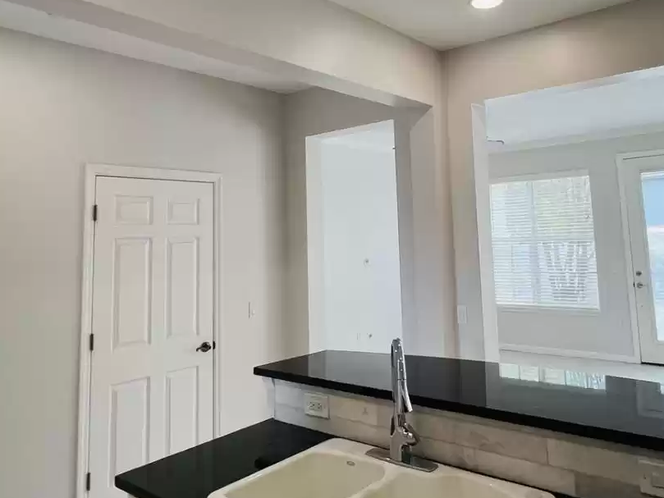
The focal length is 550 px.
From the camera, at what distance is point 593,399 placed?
1534 mm

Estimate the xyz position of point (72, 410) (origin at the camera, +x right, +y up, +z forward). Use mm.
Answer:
(-1353, -819, 3282)

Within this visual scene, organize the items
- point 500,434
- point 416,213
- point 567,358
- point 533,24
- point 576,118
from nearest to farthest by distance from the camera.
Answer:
point 500,434
point 533,24
point 416,213
point 576,118
point 567,358

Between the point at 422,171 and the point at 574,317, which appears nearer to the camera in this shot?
the point at 422,171

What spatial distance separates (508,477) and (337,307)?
3.30 metres

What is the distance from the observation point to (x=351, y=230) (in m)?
4.94

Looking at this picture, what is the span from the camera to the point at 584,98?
424 cm

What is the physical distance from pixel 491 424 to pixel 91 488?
260 centimetres

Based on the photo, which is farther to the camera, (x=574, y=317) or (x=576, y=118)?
(x=574, y=317)

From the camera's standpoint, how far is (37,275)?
3094 mm

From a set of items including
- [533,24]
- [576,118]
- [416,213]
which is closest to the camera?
[533,24]

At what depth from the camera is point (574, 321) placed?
6402mm

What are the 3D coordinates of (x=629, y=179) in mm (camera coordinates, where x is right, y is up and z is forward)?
(3341, 790, 5815)

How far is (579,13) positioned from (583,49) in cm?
18

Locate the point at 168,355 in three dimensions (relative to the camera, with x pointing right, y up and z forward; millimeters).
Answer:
(-978, -616, 3679)

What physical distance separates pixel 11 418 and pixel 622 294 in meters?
5.65

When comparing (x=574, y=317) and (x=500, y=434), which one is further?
(x=574, y=317)

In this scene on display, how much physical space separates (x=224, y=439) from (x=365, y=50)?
5.87ft

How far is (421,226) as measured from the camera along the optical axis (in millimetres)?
3119

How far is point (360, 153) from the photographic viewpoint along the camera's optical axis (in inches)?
199

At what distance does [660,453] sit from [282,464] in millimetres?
1006

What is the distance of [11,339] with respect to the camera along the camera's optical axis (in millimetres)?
3028

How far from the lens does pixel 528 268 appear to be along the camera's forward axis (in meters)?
6.77
